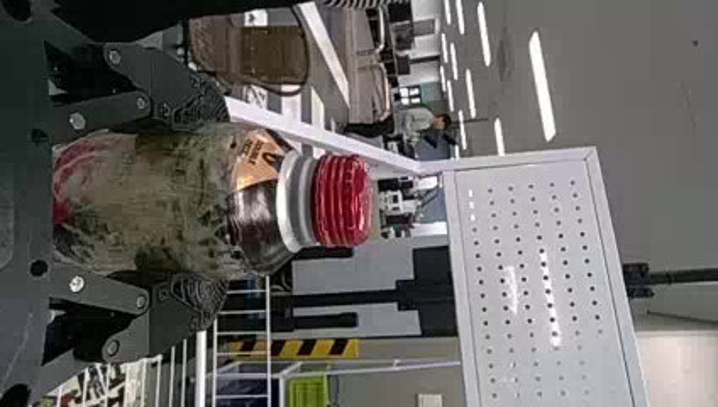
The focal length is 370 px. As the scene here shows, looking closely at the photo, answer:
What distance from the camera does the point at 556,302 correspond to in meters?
0.425

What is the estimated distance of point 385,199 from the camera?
8.547m

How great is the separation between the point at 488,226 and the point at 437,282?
3.053ft

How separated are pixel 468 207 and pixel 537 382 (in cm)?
21.4

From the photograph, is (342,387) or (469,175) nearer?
(469,175)

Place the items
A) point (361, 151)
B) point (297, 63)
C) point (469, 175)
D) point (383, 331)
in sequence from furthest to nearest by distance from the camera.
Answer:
1. point (383, 331)
2. point (297, 63)
3. point (469, 175)
4. point (361, 151)

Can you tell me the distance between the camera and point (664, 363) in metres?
1.757

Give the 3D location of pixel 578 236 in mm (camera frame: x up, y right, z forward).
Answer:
(-41, 261, 434)

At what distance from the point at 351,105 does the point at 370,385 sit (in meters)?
5.481

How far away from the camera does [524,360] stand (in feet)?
1.377

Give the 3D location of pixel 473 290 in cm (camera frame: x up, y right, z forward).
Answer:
(-10.7, 13.8, 44.2)

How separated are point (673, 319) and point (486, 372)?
2294 mm

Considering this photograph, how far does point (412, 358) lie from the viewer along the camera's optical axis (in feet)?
6.486

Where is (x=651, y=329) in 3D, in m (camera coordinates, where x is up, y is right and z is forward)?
(-0.641, 1.463, 1.819)

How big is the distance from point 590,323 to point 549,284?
6.0 centimetres

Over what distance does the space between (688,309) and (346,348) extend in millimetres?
1932

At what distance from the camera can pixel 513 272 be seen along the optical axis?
1.438ft

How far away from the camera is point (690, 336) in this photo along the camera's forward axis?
69.33 inches

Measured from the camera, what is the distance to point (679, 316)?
2085mm

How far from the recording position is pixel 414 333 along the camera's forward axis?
1985 millimetres

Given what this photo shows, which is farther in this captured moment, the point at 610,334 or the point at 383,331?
the point at 383,331

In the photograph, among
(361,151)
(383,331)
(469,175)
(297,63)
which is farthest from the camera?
(383,331)

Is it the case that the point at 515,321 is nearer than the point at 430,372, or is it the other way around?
the point at 515,321
